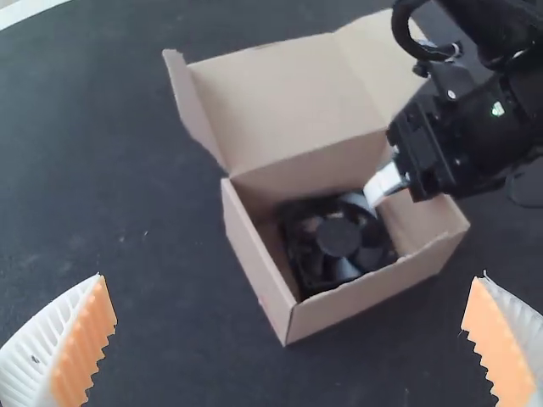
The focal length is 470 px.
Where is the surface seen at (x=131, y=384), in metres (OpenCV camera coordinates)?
(-0.140, 0.150, 0.361)

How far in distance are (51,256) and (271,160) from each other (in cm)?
25.1

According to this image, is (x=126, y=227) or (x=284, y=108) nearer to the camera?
(x=284, y=108)

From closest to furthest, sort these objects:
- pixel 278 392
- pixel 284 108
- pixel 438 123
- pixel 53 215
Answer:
pixel 438 123
pixel 278 392
pixel 284 108
pixel 53 215

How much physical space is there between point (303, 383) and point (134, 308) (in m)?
0.168

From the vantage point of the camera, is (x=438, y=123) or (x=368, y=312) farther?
(x=368, y=312)

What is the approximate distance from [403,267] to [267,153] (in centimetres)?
14.7

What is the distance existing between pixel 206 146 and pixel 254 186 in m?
0.074

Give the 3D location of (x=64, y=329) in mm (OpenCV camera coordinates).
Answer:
(-56, 29, 99)

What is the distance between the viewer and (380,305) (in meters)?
0.428

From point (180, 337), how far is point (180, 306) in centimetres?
3.0

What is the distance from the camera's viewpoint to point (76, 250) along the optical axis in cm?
43.1

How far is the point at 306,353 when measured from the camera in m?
0.395

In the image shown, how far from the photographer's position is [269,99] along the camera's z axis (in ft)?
1.351

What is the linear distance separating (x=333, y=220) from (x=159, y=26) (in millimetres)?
465

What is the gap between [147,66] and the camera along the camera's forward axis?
608mm

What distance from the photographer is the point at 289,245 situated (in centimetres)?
43.1

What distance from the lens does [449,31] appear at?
73.7 cm

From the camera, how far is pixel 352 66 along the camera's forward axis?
0.445 meters

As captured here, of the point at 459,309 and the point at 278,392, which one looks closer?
the point at 278,392

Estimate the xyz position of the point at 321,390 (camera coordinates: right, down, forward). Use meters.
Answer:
(0.024, 0.153, 0.376)

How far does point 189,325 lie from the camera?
0.400 m

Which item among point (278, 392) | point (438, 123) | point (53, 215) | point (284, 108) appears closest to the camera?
point (438, 123)
